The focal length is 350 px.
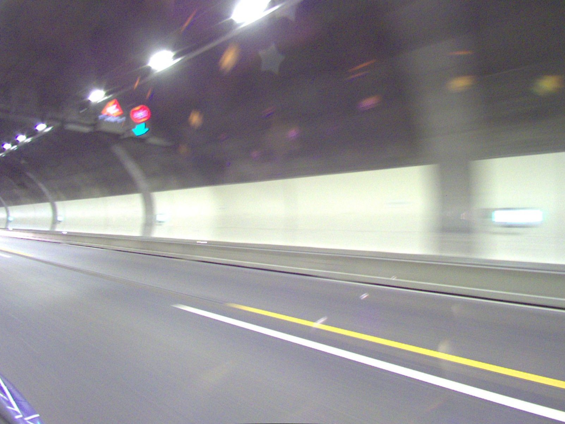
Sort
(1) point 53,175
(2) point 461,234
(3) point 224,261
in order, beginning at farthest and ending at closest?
1. (1) point 53,175
2. (2) point 461,234
3. (3) point 224,261

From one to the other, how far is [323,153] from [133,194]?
1682cm

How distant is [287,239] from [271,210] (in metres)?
1.77

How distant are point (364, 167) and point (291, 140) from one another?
3302 mm

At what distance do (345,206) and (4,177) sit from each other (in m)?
44.4

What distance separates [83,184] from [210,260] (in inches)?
964

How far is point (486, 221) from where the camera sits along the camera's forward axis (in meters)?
10.8

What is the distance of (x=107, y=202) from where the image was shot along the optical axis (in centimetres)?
2881

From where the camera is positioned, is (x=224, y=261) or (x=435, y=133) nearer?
(x=224, y=261)

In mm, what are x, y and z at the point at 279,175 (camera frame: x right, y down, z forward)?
(-142, -1625, 16121)

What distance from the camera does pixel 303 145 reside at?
571 inches

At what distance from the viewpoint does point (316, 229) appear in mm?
14989

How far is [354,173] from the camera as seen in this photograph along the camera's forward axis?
13.6m

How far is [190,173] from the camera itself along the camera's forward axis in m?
20.2

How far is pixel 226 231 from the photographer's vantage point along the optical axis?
18.8 m

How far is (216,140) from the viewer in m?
17.2

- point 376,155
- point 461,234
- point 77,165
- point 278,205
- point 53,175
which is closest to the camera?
point 461,234

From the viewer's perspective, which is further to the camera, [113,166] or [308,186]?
[113,166]

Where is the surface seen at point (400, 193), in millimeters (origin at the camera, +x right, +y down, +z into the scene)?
(4235, -631, 12610)

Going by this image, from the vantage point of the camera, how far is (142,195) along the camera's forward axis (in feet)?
81.0

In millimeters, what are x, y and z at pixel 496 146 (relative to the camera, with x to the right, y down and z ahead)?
(6291, -1864, 10344)

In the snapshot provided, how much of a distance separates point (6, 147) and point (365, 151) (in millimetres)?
32616

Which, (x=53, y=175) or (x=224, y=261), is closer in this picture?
(x=224, y=261)
